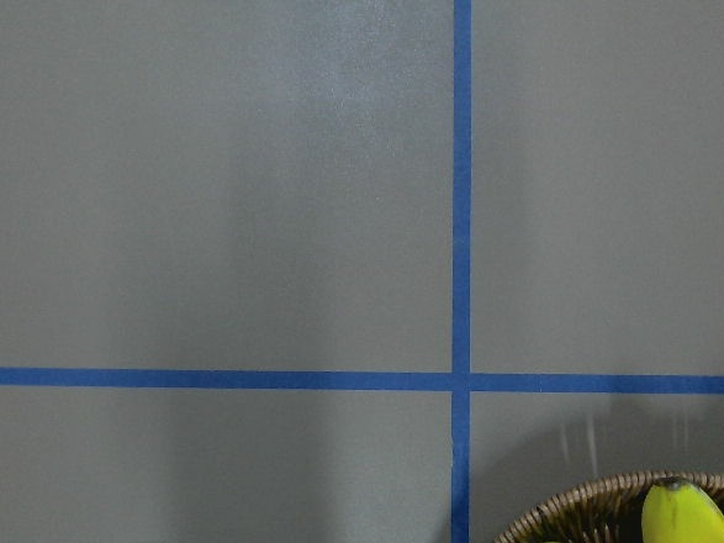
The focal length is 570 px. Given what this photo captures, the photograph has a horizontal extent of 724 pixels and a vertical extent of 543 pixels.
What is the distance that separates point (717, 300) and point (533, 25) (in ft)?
0.615

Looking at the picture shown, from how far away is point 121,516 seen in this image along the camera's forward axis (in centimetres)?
31.5

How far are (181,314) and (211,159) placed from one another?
0.295ft

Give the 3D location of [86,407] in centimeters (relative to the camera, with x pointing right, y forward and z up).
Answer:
(-15.5, 31.9, -7.7)

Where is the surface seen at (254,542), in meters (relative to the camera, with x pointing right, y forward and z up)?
(-0.059, 0.314, -0.150)

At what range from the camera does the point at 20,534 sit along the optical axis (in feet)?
1.032

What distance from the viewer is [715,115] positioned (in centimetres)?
32.6

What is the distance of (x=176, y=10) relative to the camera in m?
0.332

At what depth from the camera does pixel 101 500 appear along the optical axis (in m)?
0.316

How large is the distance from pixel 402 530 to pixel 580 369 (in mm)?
133

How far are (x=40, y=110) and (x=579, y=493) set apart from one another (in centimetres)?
35.8

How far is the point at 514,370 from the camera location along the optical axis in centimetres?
31.9

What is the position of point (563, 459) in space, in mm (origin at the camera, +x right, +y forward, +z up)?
(111, 315, -104)

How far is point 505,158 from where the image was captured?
326mm

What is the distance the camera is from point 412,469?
316 mm

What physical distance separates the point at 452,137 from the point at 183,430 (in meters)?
0.225

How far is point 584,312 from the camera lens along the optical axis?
320mm

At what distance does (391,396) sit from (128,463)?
5.98 inches
